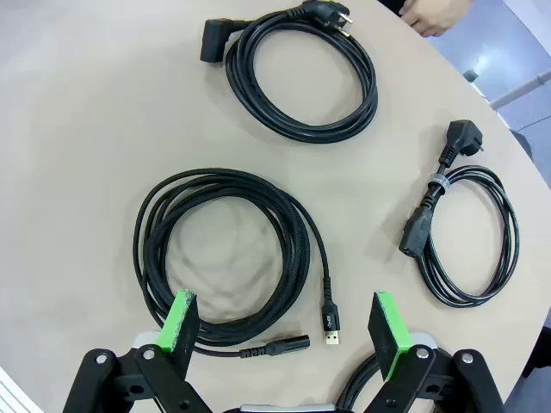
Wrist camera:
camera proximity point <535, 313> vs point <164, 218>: point <164, 218>
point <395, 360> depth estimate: 0.100 m
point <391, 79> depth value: 0.293 m
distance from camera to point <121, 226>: 0.234 m
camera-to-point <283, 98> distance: 0.269 m
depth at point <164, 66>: 0.254 m
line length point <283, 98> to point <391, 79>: 0.123 m
